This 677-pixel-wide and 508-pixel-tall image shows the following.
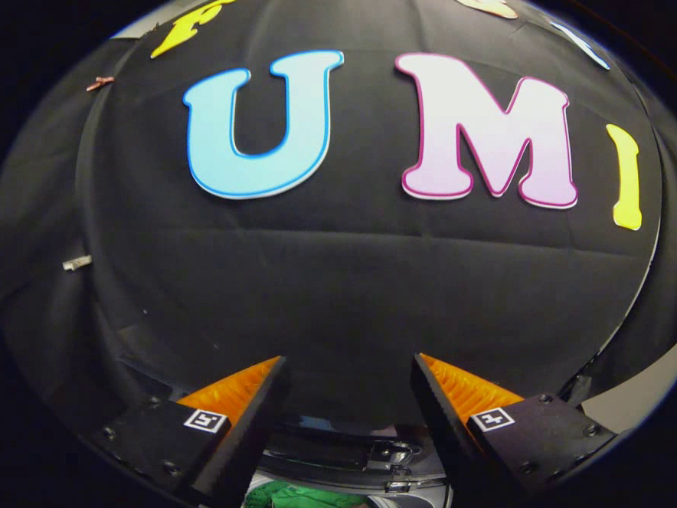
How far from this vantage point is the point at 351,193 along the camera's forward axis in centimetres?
38.0

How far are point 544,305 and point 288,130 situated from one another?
61.9 centimetres

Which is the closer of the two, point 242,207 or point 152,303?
point 242,207

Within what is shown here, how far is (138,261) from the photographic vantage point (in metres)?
0.500

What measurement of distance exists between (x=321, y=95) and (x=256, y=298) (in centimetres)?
43.5

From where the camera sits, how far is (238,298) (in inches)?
18.55

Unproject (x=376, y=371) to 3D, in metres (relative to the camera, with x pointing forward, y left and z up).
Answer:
(0.486, -0.079, -0.292)

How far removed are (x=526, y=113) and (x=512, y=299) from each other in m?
0.409

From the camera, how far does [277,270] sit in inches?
17.25

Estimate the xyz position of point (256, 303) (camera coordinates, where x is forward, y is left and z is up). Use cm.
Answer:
(46.8, 16.3, -10.9)

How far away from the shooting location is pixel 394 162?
35.5 cm

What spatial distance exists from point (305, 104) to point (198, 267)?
1.338 feet

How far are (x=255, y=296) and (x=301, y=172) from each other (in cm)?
27.5

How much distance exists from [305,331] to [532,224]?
48.9 centimetres

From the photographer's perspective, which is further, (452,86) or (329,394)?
(329,394)

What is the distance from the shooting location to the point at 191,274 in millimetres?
474

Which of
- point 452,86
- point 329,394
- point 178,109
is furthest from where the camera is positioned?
point 329,394

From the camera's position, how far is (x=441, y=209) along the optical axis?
36.7 centimetres

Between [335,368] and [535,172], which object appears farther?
[335,368]

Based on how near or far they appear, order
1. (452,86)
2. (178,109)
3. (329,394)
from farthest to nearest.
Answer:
(329,394), (178,109), (452,86)

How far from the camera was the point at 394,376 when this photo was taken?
48.5 centimetres

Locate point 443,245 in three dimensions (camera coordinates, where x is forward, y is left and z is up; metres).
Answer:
(0.384, -0.170, 0.017)

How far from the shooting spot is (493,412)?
61 millimetres
